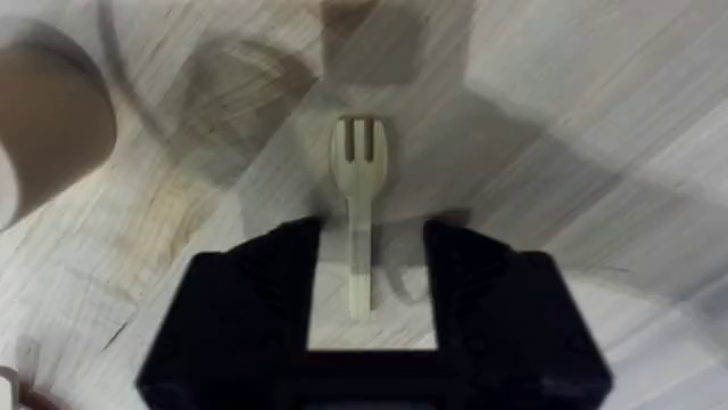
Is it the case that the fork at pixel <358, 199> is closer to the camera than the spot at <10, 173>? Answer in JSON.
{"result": false}

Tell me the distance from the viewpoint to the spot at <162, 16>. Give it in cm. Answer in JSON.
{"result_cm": 16.3}

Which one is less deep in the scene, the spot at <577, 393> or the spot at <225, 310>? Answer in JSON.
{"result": "spot at <577, 393>"}

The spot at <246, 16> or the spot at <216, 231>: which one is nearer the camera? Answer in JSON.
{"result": "spot at <246, 16>"}

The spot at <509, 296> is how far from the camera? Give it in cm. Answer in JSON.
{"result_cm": 13.0}

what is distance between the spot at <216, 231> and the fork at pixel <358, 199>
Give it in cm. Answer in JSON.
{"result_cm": 7.4}

